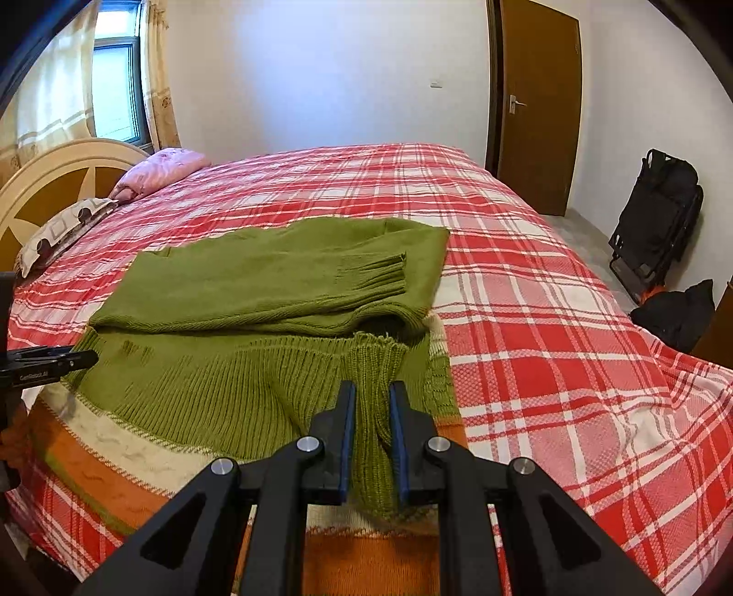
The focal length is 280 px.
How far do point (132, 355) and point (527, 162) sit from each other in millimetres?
2585

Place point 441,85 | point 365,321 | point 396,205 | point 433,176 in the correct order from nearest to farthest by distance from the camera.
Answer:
point 365,321
point 396,205
point 433,176
point 441,85

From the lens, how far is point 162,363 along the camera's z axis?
0.608ft

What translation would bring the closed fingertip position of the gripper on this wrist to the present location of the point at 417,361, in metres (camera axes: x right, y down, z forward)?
(0.030, -0.008, 0.050)

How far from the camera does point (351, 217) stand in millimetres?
401

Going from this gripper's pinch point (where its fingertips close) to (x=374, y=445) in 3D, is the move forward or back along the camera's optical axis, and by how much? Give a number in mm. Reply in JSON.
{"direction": "back", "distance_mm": 20}

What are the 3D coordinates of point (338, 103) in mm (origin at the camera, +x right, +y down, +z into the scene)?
(-233, -1606, 1687)

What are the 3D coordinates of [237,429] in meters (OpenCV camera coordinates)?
(-0.076, 0.065, 0.141)

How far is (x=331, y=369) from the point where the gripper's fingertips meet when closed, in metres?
0.03

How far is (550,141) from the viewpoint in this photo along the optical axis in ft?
5.46

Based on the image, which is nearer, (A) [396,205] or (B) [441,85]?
(A) [396,205]

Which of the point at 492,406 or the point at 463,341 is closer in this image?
the point at 492,406

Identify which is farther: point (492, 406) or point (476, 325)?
point (476, 325)

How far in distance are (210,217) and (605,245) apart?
248.4cm

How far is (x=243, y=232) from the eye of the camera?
369 mm

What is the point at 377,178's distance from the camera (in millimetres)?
575

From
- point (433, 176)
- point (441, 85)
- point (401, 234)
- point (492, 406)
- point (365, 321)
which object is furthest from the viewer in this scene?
point (441, 85)

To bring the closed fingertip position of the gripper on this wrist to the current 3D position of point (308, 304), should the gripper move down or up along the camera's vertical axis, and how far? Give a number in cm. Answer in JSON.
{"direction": "up", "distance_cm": 4.6}

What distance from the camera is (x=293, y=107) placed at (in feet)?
5.49

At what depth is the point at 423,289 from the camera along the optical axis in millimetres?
219

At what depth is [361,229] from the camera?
1.072ft

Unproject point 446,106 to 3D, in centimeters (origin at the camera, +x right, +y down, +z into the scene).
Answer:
(59.3, -162.0, 167.7)

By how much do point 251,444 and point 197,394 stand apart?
0.06 metres

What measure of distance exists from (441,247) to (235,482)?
10.72 inches

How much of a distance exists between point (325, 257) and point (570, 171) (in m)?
2.73

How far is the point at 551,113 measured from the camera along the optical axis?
149.0cm

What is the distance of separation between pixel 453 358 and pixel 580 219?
2694 millimetres
